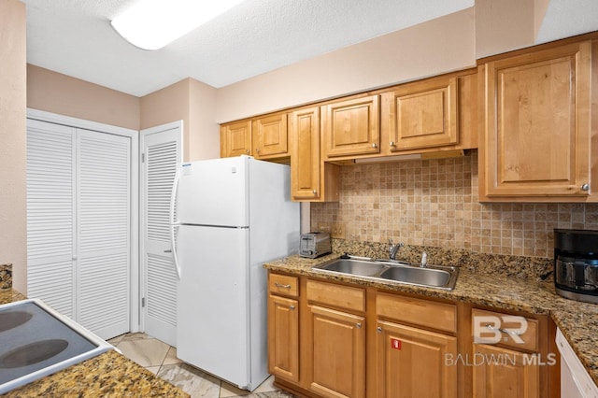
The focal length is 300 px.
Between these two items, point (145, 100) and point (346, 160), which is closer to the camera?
point (346, 160)

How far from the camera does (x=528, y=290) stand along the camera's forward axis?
4.93 feet

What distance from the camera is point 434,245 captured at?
205cm

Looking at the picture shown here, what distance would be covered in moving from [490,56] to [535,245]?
111 centimetres

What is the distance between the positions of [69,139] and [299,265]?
2292 millimetres

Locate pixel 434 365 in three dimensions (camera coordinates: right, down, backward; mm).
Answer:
(700, 864, -1534)

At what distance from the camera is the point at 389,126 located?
194 cm

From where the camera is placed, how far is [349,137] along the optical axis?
6.82 feet

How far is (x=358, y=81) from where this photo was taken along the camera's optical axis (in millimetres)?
2045

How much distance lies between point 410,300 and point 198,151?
82.0 inches

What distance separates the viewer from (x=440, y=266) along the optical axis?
197 centimetres

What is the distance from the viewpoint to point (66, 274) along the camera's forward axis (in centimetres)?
257

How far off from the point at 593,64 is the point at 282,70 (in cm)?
188

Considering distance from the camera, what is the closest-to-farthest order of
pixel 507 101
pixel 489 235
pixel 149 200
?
pixel 507 101, pixel 489 235, pixel 149 200

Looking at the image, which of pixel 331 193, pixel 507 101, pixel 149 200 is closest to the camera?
pixel 507 101

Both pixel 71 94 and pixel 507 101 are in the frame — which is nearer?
pixel 507 101

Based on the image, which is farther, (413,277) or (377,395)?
(413,277)

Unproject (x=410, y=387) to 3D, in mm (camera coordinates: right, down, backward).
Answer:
(603, 1016, -1598)

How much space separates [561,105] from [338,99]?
125 centimetres

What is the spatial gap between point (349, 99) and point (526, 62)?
99cm

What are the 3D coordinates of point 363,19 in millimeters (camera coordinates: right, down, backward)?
(394, -1091, -1795)

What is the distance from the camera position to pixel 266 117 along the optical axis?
2525 mm

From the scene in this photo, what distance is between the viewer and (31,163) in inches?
92.9
